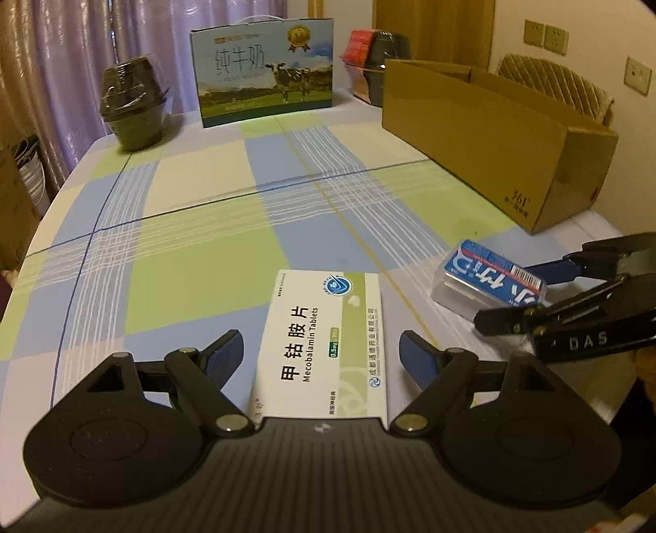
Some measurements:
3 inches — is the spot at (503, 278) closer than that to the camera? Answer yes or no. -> no
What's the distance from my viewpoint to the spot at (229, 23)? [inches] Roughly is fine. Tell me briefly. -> It's about 42 inches away.
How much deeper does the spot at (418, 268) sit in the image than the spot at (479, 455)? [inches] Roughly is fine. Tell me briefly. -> Close to 8 inches.
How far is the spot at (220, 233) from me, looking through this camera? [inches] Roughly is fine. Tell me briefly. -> Its depth is about 12 inches.
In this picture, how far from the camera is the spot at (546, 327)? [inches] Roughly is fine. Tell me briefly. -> Maybe 5 inches.
